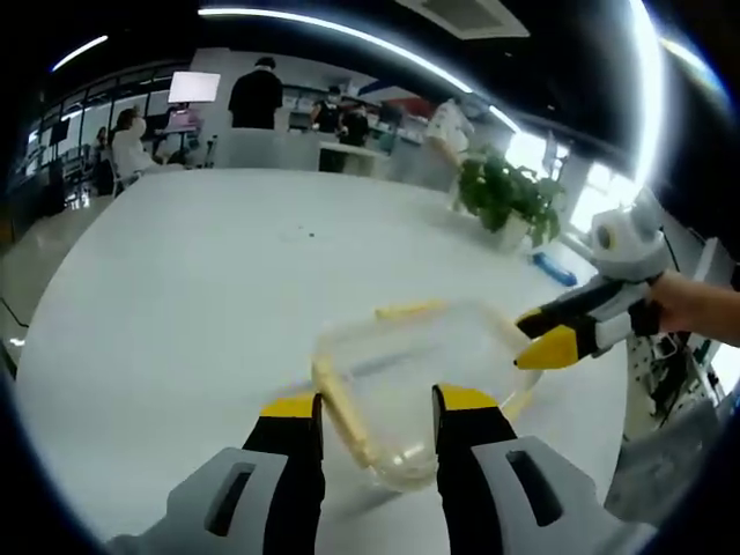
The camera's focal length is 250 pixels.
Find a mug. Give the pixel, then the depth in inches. mug not visible
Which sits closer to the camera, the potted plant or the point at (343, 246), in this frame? the point at (343, 246)
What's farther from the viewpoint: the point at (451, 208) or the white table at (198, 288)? the point at (451, 208)
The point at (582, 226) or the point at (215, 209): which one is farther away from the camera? the point at (582, 226)
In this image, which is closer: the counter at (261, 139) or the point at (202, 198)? the point at (202, 198)
